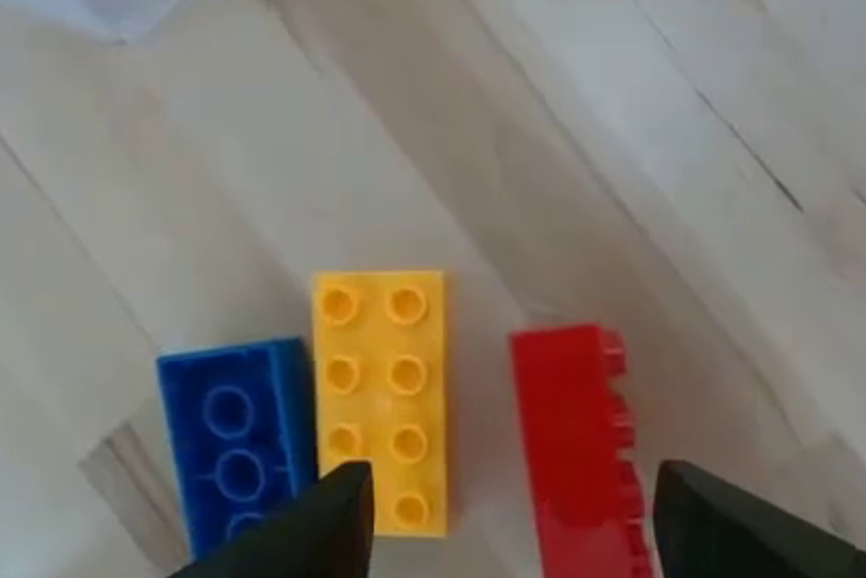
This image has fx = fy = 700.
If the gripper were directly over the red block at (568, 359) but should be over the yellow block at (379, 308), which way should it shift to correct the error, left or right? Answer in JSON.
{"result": "left"}
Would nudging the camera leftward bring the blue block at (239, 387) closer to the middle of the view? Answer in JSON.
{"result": "yes"}
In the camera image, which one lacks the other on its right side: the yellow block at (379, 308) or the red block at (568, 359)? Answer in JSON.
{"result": "the red block"}
